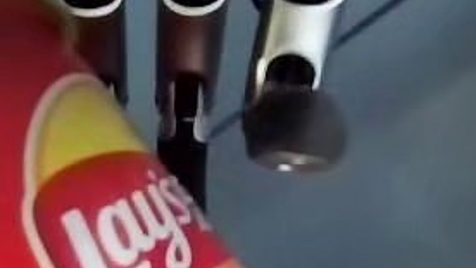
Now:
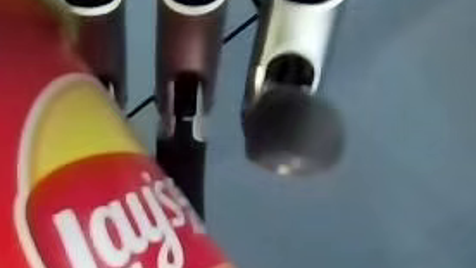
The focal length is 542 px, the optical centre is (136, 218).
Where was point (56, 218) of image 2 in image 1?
moved
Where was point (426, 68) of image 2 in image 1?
[411, 162]
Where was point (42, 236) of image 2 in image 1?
moved
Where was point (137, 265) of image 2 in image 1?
moved
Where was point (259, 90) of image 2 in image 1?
on the gripper
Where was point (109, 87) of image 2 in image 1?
on the gripper
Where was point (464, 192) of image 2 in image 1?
out of view
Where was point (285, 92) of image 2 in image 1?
on the gripper
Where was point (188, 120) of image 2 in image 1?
on the gripper
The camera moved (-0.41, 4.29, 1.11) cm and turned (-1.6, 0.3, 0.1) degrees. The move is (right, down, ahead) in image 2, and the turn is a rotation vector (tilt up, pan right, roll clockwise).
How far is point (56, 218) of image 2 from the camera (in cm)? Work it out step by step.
Same point in image 1: it moved, so can't triangulate
Depth by eye ≈ 8.1 cm
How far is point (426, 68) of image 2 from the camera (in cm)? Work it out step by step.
Same point in image 1: (411, 162)
Lens distortion: small
With the camera's turn undone = (411, 162) rotated by (1.6, -0.3, -0.1) degrees = (408, 146)
Shift in y = 146 − 68 = 78 px
Pixels from centre = 146 − 218 = -72 px
Depth = (focal length × move down − pixels from centre × move ahead) ÷ shift = (542 × 4.29 − (-72) × 1.11) ÷ 78 = (2325.18 − (-79.92)) ÷ 78 = 2405.1 ÷ 78 = 30.8 cm
